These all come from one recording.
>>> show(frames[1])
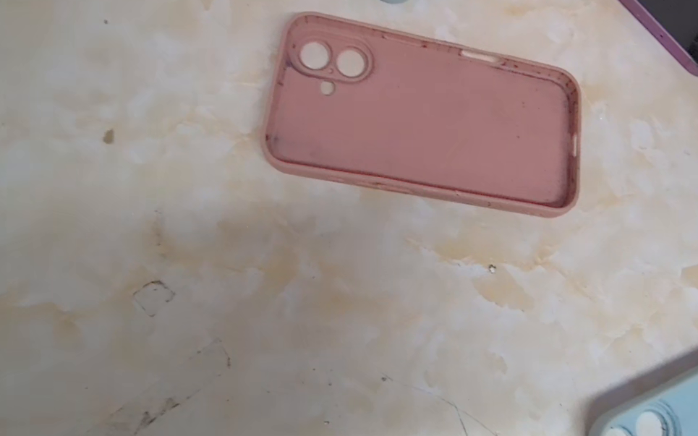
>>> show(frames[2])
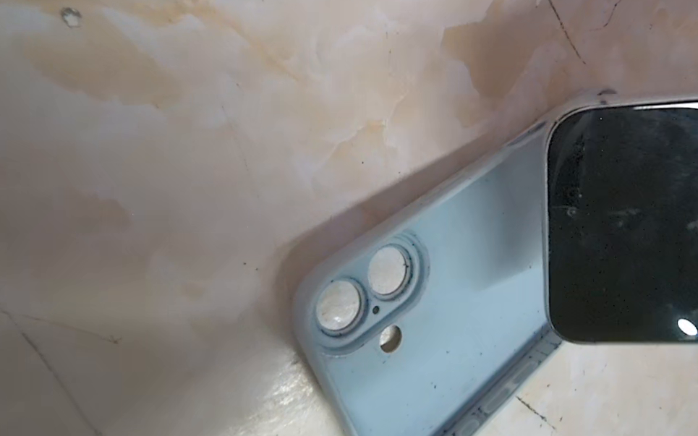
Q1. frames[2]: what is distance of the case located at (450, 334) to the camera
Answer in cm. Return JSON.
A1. {"result_cm": 15.9}

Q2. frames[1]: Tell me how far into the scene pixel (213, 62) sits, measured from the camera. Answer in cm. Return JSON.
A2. {"result_cm": 24.1}

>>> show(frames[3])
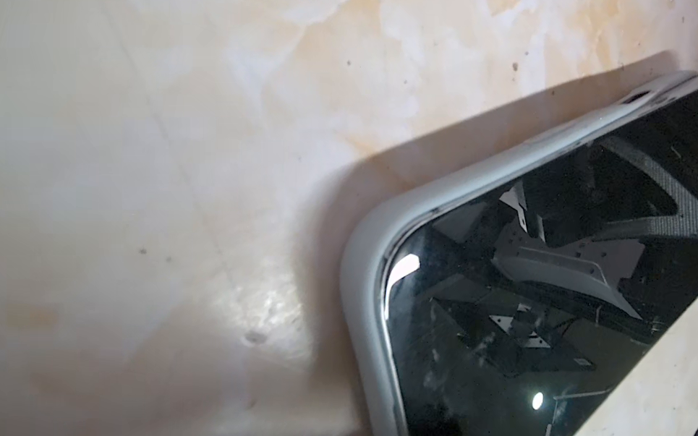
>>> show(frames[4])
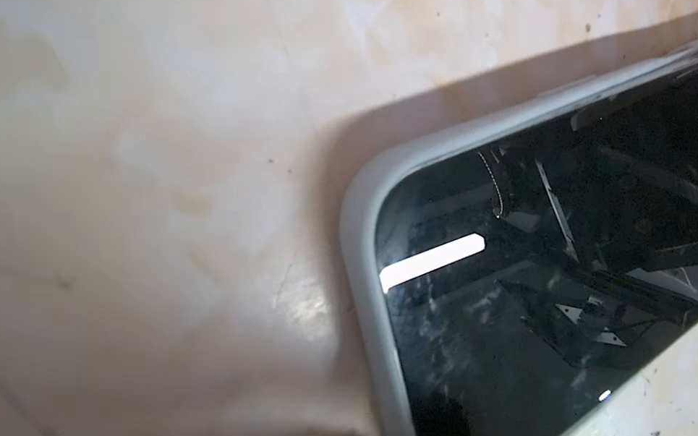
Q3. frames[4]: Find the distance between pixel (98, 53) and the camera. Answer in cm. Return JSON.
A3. {"result_cm": 7.0}

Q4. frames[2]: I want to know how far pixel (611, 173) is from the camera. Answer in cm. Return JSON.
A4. {"result_cm": 11.5}

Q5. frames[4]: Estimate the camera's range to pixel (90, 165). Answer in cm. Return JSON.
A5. {"result_cm": 7.1}

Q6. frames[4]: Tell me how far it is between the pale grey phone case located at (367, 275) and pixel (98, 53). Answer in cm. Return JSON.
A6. {"result_cm": 4.7}

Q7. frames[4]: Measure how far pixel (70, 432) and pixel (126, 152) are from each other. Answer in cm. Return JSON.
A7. {"result_cm": 3.7}

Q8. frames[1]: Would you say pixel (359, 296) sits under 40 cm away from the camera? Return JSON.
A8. {"result": true}

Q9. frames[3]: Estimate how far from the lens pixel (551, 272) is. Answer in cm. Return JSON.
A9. {"result_cm": 10.2}

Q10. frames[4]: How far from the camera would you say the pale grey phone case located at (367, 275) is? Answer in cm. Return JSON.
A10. {"result_cm": 8.0}

